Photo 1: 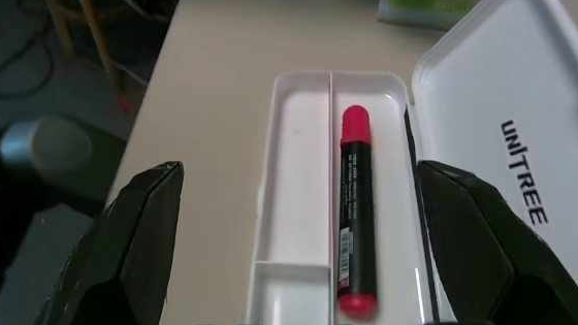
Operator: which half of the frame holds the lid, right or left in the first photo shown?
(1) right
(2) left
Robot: (1) right
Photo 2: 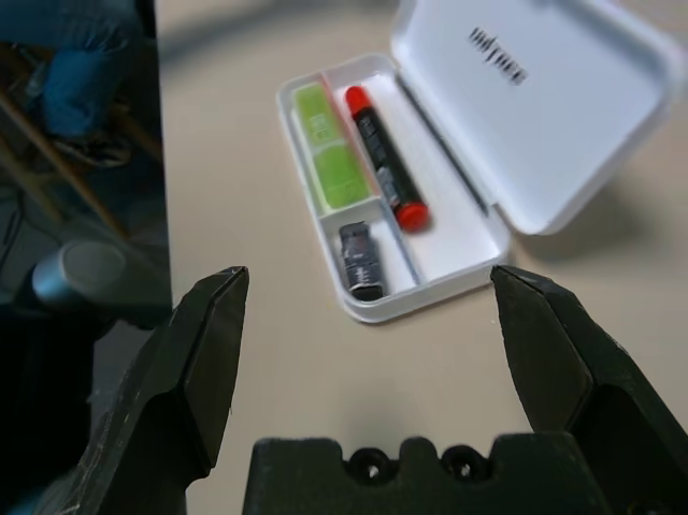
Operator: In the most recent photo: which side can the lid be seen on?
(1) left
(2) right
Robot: (2) right
